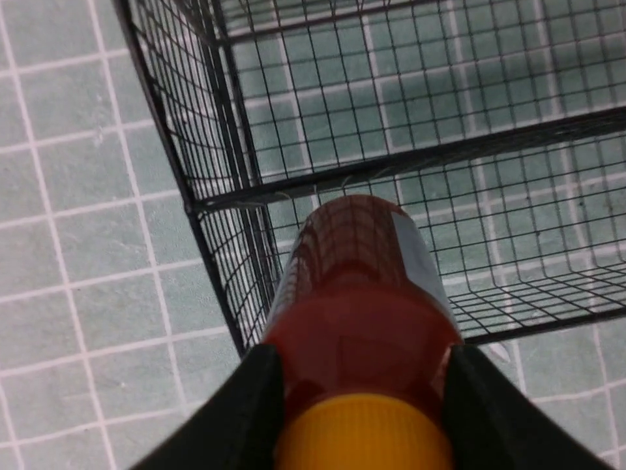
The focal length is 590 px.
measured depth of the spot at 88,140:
0.332 meters
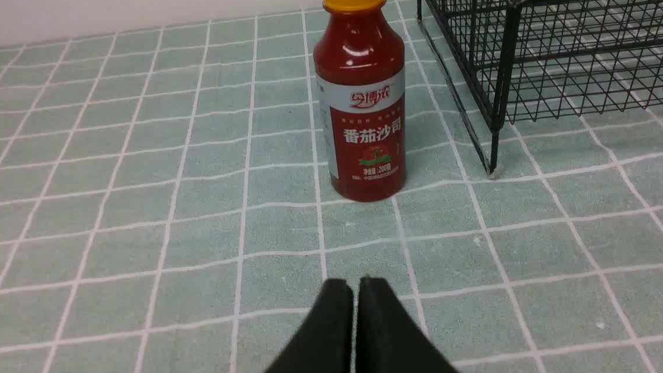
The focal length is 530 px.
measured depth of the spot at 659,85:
0.388 meters
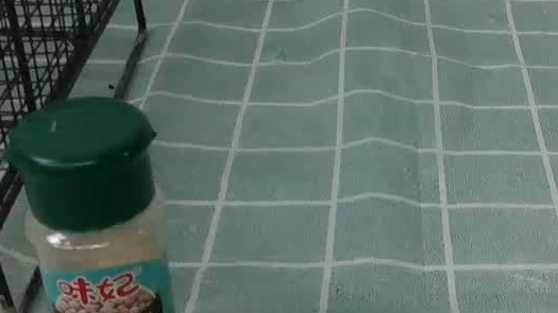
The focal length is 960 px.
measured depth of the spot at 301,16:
0.539 meters
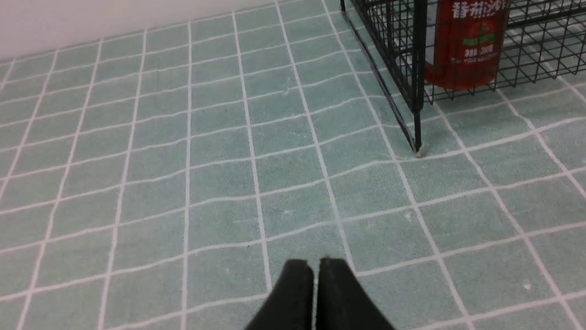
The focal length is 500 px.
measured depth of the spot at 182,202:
0.342 meters
